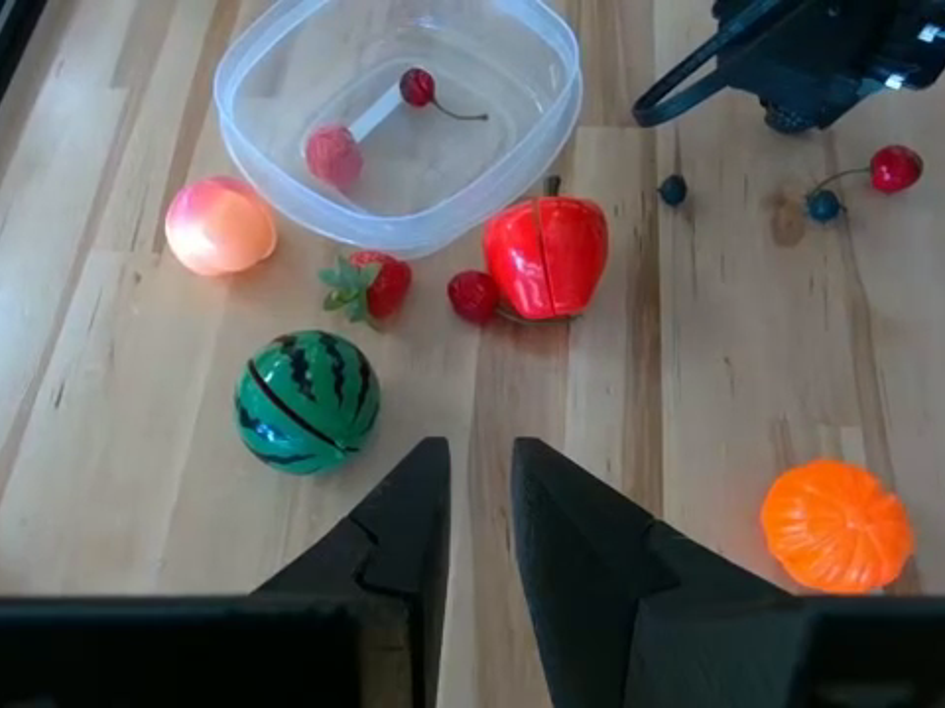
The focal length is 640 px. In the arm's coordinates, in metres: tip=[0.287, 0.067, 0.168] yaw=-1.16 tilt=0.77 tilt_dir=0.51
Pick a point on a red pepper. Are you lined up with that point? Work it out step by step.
Red pepper: at (548, 258)
Going straight down, the gripper lands at: (500, 573)
Error right in the image ≈ 0.026 m
Error up in the image ≈ 0.128 m
Image right, in the arm's axes = (cos(yaw), sin(yaw)) = (cos(-1.16), sin(-1.16)) = (0.399, -0.917)
Image up, in the arm's axes = (-sin(yaw), cos(yaw)) = (0.917, 0.399)
Move = error right × image right + error up × image up = 0.026 × (0.399, -0.917) + 0.128 × (0.917, 0.399) = (0.128, 0.027) m
Target = tip + move = (0.287, 0.067) + (0.128, 0.027) = (0.415, 0.094) m
Distance to move = √(0.128² + 0.027²) = 0.131 m
Lined up (within 0.02 m)? 0.131 ≥ 0.02, so no
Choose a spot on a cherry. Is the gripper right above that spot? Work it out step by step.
Cherry: at (420, 89)
Going straight down, the gripper lands at: (500, 573)
Error right in the image ≈ -0.035 m
Error up in the image ≈ 0.261 m
Image right, in the arm's axes = (cos(yaw), sin(yaw)) = (cos(-1.16), sin(-1.16)) = (0.399, -0.917)
Image up, in the arm's axes = (-sin(yaw), cos(yaw)) = (0.917, 0.399)
Move = error right × image right + error up × image up = -0.035 × (0.399, -0.917) + 0.261 × (0.917, 0.399) = (0.225, 0.136) m
Target = tip + move = (0.287, 0.067) + (0.225, 0.136) = (0.512, 0.203) m
Distance to move = √(0.225² + 0.136²) = 0.263 m
Lined up (within 0.02 m)? 0.263 ≥ 0.02, so no
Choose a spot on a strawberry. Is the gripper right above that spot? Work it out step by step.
Strawberry: at (373, 286)
Going straight down, the gripper lands at: (500, 573)
Error right in the image ≈ -0.055 m
Error up in the image ≈ 0.129 m
Image right, in the arm's axes = (cos(yaw), sin(yaw)) = (cos(-1.16), sin(-1.16)) = (0.399, -0.917)
Image up, in the arm's axes = (-sin(yaw), cos(yaw)) = (0.917, 0.399)
Move = error right × image right + error up × image up = -0.055 × (0.399, -0.917) + 0.129 × (0.917, 0.399) = (0.096, 0.102) m
Target = tip + move = (0.287, 0.067) + (0.096, 0.102) = (0.383, 0.169) m
Distance to move = √(0.096² + 0.102²) = 0.140 m
Lined up (within 0.02 m)? 0.140 ≥ 0.02, so no
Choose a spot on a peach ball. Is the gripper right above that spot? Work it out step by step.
Peach ball: at (217, 227)
Going straight down, the gripper lands at: (500, 573)
Error right in the image ≈ -0.130 m
Error up in the image ≈ 0.157 m
Image right, in the arm's axes = (cos(yaw), sin(yaw)) = (cos(-1.16), sin(-1.16)) = (0.399, -0.917)
Image up, in the arm's axes = (-sin(yaw), cos(yaw)) = (0.917, 0.399)
Move = error right × image right + error up × image up = -0.130 × (0.399, -0.917) + 0.157 × (0.917, 0.399) = (0.092, 0.182) m
Target = tip + move = (0.287, 0.067) + (0.092, 0.182) = (0.379, 0.249) m
Distance to move = √(0.092² + 0.182²) = 0.204 m
Lined up (within 0.02 m)? 0.204 ≥ 0.02, so no
